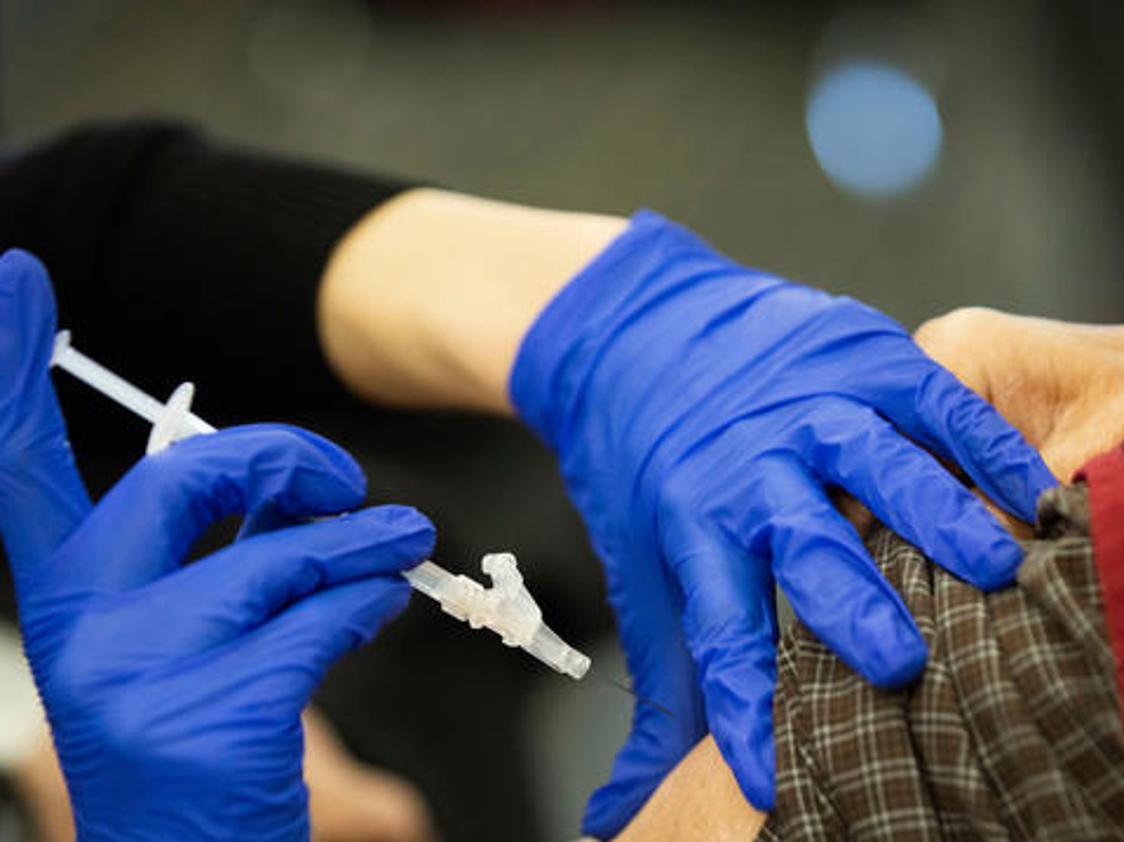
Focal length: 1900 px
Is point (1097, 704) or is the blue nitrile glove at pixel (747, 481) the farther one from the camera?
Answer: the blue nitrile glove at pixel (747, 481)
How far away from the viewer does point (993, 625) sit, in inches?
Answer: around 16.0 in
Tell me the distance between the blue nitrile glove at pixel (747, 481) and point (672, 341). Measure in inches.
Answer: around 2.2 in
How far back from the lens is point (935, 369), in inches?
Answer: around 18.2 in
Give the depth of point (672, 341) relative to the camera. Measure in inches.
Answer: around 19.5 in
